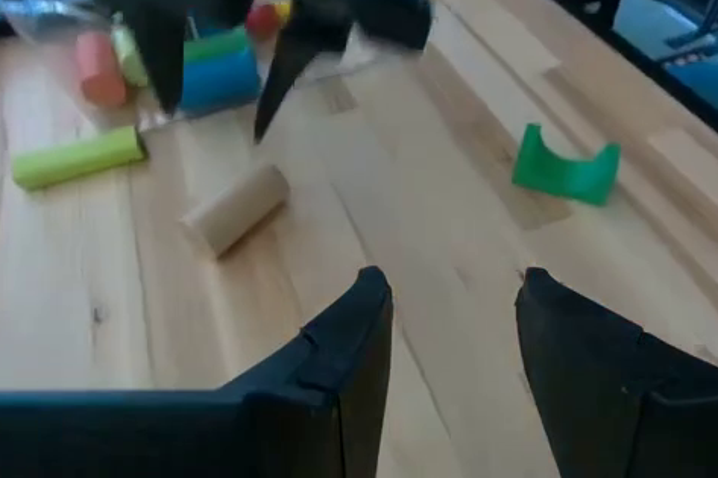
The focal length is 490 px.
Question: How far does the green bar block at pixel <43, 167> sit from the gripper fingertips? Answer in a sentence.
Answer: The green bar block at pixel <43, 167> lies roughly 0.327 m from the fingertips.

